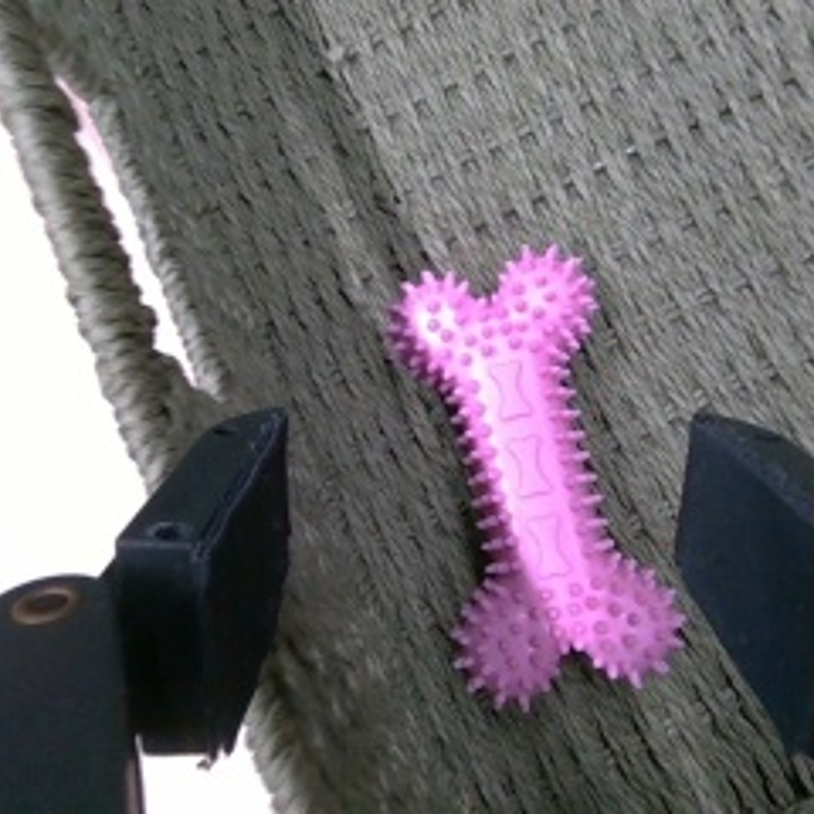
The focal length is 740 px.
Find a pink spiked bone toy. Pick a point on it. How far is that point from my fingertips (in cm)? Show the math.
Where the fingertips would meet: pixel (471, 449), depth ≈ 11.2 cm
Pink spiked bone toy: pixel (564, 598), depth ≈ 18.5 cm
Ahead = object depth - fingertip depth = 18.5 - 11.2 = 7.3 cm
Right of the fingertips ≈ 2.9 cm
Down from the fingertips ≈ 4.2 cm
Straight-line distance = √(ahead² + right² + down²) = √(7.3² + 2.9² + 4.2²) = 8.9 cm
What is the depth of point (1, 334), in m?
0.249
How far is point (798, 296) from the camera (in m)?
0.216
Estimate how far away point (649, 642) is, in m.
0.181
